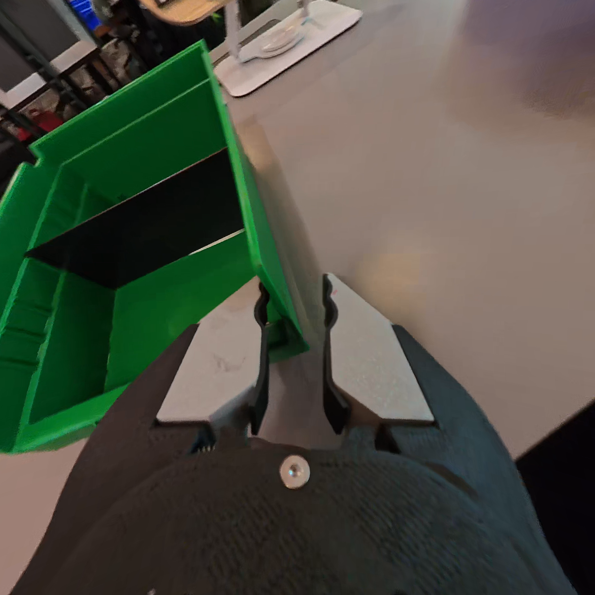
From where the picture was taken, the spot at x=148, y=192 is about 7.4 in away.
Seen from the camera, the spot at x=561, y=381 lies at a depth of 5.2 in.
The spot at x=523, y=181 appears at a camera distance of 7.3 in.
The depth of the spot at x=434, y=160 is 8.6 in.
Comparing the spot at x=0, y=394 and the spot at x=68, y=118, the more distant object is the spot at x=68, y=118.
